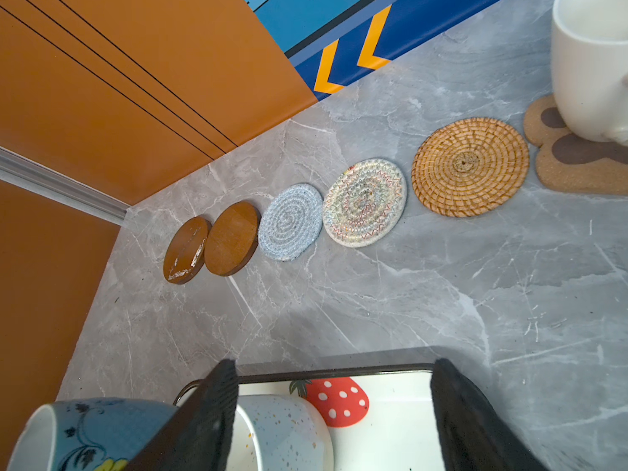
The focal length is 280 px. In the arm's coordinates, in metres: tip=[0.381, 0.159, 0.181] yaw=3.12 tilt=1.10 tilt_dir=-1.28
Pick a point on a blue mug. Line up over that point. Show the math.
Blue mug: pixel (91, 434)
Spot straight below the gripper: (450, 384)
Offset right in the picture ~ -0.223 m
Offset up in the picture ~ -0.026 m
Picture right, in the arm's axes = (cos(yaw), sin(yaw)) = (cos(3.12), sin(3.12)) = (-1.000, 0.022)
Picture up, in the arm's axes = (-sin(yaw), cos(yaw)) = (-0.022, -1.000)
Move = offset right * picture right + offset up * picture up = -0.223 * (-1.000, 0.022) + (-0.026) * (-0.022, -1.000) = (0.224, 0.021) m
New position = tip + move = (0.381, 0.159) + (0.224, 0.021) = (0.605, 0.180) m
Length of the move = sqrt(0.224**2 + 0.021**2) = 0.225 m
Lined up already (within 0.02 m)? 0.225 >= 0.02, so no
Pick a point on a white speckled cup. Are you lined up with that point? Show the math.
White speckled cup: pixel (281, 437)
Spot straight below the gripper: (450, 384)
Offset right in the picture ~ -0.096 m
Offset up in the picture ~ -0.027 m
Picture right, in the arm's axes = (cos(yaw), sin(yaw)) = (cos(3.12), sin(3.12)) = (-1.000, 0.022)
Picture up, in the arm's axes = (-sin(yaw), cos(yaw)) = (-0.022, -1.000)
Move = offset right * picture right + offset up * picture up = -0.096 * (-1.000, 0.022) + (-0.027) * (-0.022, -1.000) = (0.097, 0.025) m
New position = tip + move = (0.381, 0.159) + (0.097, 0.025) = (0.478, 0.184) m
Length of the move = sqrt(0.097**2 + 0.025**2) = 0.100 m
Lined up (within 0.02 m)? 0.100 >= 0.02, so no
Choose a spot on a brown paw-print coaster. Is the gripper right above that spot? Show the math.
Brown paw-print coaster: pixel (183, 262)
Spot straight below the gripper: (450, 384)
Offset right in the picture ~ -0.379 m
Offset up in the picture ~ 0.170 m
Picture right, in the arm's axes = (cos(yaw), sin(yaw)) = (cos(3.12), sin(3.12)) = (-1.000, 0.022)
Picture up, in the arm's axes = (-sin(yaw), cos(yaw)) = (-0.022, -1.000)
Move = offset right * picture right + offset up * picture up = -0.379 * (-1.000, 0.022) + 0.170 * (-0.022, -1.000) = (0.375, -0.178) m
New position = tip + move = (0.381, 0.159) + (0.375, -0.178) = (0.756, -0.019) m
Length of the move = sqrt(0.375**2 + (-0.178)**2) = 0.415 m
Lined up (within 0.02 m)? 0.415 >= 0.02, so no
